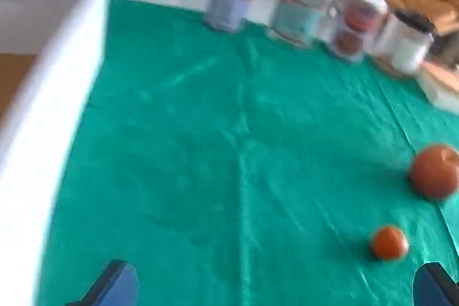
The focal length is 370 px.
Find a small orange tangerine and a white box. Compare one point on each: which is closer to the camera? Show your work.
Small orange tangerine: at (389, 242), depth ≈ 30.8 cm
White box: at (6, 151), depth ≈ 15.6 cm
Compare the depths: 15.6 < 30.8
Closer: white box
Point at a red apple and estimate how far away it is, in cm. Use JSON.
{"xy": [436, 171], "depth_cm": 38.1}
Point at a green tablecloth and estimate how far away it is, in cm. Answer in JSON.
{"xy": [231, 186], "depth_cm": 32.4}
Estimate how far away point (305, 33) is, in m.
0.551
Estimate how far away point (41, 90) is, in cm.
19.7
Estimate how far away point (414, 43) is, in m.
0.584
